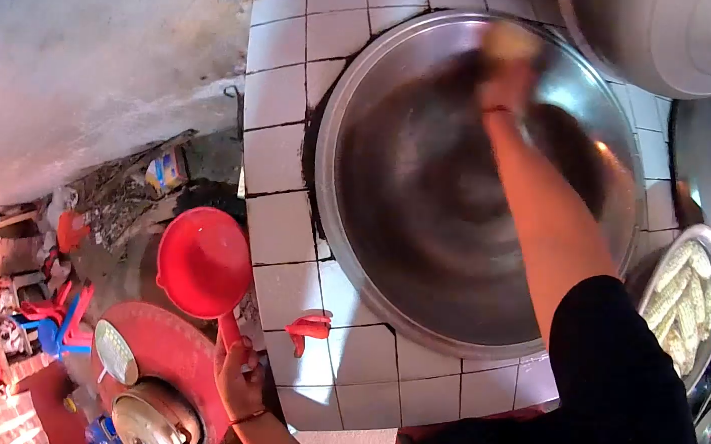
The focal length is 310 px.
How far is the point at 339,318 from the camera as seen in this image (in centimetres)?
43.0

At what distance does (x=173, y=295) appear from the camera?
47.0 centimetres

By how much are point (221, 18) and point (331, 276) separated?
558 mm

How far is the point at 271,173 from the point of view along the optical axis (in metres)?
0.43

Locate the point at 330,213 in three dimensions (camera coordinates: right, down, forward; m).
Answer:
(-0.034, -0.012, 0.428)

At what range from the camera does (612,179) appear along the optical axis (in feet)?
1.39

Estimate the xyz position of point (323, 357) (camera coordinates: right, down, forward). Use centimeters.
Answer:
(-5.2, 20.4, 43.9)

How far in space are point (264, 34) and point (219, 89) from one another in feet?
1.69

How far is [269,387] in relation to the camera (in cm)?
43.1

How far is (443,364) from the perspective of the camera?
0.42m

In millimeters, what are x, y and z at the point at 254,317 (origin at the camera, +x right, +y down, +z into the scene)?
(-159, 146, 449)

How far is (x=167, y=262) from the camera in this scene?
0.47m

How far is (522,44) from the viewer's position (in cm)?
41.9

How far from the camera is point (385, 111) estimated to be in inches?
18.45

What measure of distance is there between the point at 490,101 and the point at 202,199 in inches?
44.78
